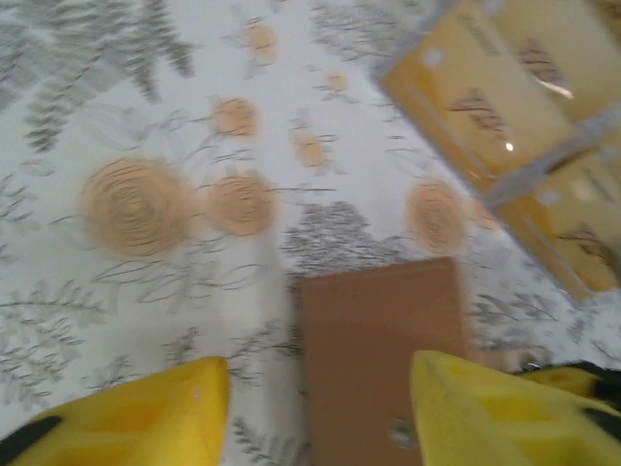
<question>Tell me how far into the scene the credit cards at (484, 97) sits, measured from the camera.
A: 18.9 cm
B: 36.6 cm</question>
<answer>A</answer>
<question>Is the spot at pixel (480, 129) nearer than 27 cm to the camera or not?
A: Yes
B: No</question>
<answer>A</answer>
<question>How do the spot at pixel (368, 338) and the spot at pixel (273, 319) compare, which is closer to the camera?
A: the spot at pixel (273, 319)
B: the spot at pixel (368, 338)</question>
<answer>B</answer>
<question>I want to know how far the spot at pixel (525, 320) is from the camera.
A: 47.1 cm
B: 22.1 cm</question>
<answer>B</answer>
<question>what depth is the spot at pixel (352, 327) at
A: 7.0 cm
B: 13.2 cm</question>
<answer>B</answer>
<question>i need the depth for the spot at pixel (518, 90)
A: 18.2 cm
B: 37.4 cm
C: 8.9 cm</question>
<answer>A</answer>
<question>How far does the spot at pixel (258, 124) lie from the point of view of this shot?
A: 17.3 cm
B: 8.6 cm</question>
<answer>A</answer>
